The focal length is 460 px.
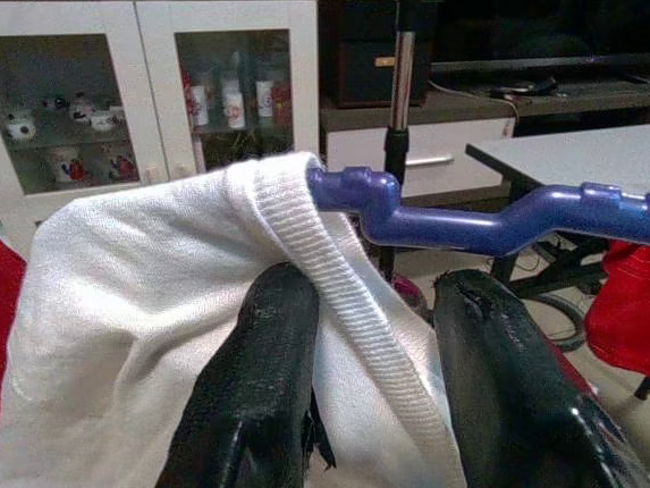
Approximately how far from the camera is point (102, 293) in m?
0.107

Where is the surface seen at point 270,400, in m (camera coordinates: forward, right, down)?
(0.060, -0.007, 0.020)

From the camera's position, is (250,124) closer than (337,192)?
No

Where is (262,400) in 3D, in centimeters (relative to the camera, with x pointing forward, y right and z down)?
(6.0, -0.8, 2.0)

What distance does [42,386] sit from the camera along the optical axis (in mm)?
115

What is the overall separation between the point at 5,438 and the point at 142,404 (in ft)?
0.151

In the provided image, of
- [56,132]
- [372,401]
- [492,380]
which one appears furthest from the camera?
[56,132]

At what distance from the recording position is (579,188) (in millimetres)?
80

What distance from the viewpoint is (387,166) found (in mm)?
611

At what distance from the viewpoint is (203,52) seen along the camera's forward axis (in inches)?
36.72

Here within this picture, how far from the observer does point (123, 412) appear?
0.117 meters

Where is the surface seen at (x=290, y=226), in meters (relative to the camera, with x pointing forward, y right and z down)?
(0.085, -0.006, -0.003)

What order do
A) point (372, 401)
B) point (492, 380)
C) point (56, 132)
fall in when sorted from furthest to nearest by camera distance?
point (56, 132) → point (372, 401) → point (492, 380)

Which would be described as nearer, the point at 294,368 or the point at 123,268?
the point at 294,368

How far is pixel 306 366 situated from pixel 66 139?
3.559 ft

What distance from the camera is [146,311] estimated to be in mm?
107

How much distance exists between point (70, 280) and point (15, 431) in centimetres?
5.1

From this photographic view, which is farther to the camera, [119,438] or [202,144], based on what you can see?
[202,144]

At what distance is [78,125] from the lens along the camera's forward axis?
3.219 ft

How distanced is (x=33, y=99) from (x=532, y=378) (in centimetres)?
110.8

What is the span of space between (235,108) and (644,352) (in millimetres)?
871

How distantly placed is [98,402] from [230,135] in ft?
3.145

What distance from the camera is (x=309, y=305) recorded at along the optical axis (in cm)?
8.1
